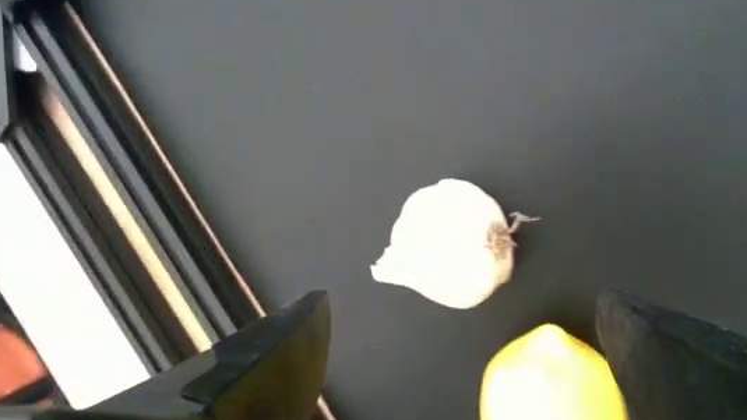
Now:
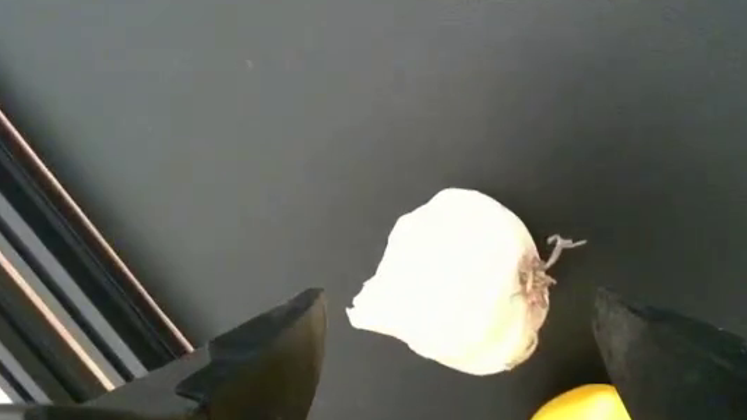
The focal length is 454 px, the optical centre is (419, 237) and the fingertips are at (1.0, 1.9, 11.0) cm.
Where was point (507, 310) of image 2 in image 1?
[481, 262]
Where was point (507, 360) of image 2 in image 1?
[479, 295]
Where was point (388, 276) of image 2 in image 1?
[402, 245]
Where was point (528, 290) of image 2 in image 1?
[493, 247]
